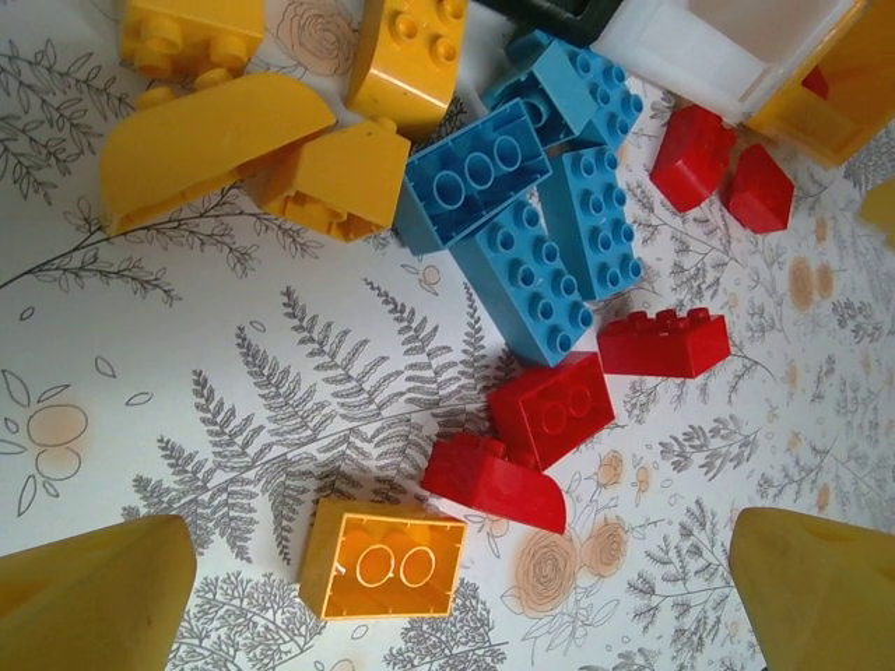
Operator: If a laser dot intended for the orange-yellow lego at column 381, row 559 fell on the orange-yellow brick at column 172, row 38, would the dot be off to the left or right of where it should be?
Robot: left
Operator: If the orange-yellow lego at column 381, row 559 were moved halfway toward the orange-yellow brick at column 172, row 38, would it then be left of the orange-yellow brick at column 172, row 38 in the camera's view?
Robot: no
